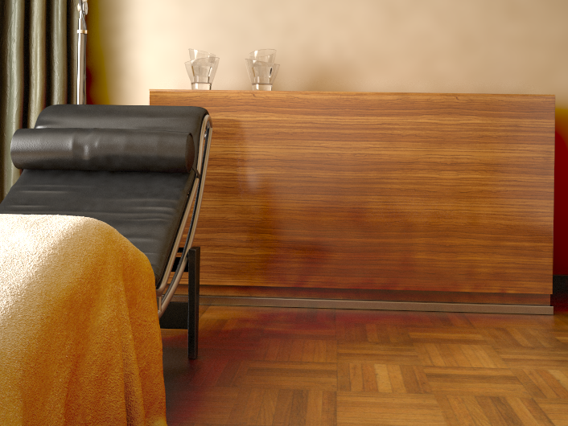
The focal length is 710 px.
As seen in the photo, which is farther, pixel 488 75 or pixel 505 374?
pixel 488 75

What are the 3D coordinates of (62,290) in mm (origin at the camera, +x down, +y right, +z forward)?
(120, -347, 1135)

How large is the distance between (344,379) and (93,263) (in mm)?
1021

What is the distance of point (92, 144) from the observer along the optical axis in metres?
2.21

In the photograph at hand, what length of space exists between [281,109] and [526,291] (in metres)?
1.24

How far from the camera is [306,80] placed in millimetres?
3336

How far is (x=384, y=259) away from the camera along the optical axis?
2940 mm

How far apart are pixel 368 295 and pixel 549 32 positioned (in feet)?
4.93

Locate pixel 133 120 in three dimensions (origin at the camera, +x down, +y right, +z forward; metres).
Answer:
(-0.31, -0.50, 2.37)

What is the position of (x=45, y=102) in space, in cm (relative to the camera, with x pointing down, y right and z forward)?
(-48, -104, 309)

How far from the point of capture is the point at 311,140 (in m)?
2.92

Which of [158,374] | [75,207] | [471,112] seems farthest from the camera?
[471,112]

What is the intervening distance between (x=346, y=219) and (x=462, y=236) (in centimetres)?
48

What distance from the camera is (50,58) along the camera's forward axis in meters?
3.11

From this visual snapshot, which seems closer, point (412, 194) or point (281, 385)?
point (281, 385)

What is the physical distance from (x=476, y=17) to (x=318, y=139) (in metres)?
1.04

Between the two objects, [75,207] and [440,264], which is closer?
[75,207]

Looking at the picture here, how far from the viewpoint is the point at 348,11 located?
3296mm

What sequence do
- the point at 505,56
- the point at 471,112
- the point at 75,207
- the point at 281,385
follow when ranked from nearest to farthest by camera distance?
the point at 281,385, the point at 75,207, the point at 471,112, the point at 505,56

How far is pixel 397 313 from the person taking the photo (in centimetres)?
290

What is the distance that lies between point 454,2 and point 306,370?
6.48ft

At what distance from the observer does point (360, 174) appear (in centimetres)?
292

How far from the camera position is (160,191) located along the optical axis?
2202 millimetres
